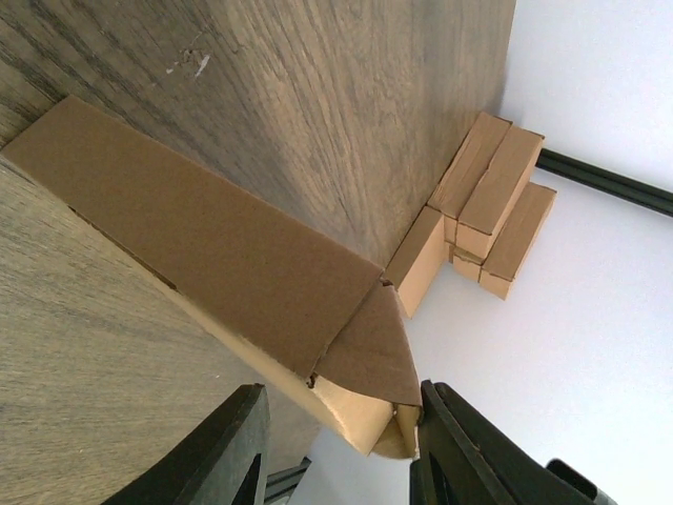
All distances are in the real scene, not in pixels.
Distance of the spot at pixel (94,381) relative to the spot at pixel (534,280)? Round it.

Straight line: 29 in.

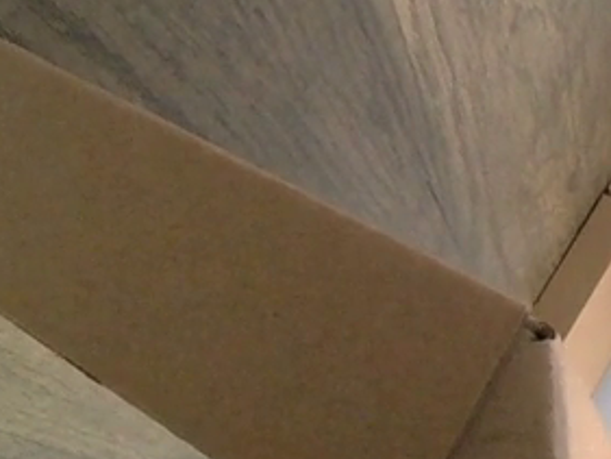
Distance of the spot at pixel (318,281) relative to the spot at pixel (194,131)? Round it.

Straight line: 6 in.

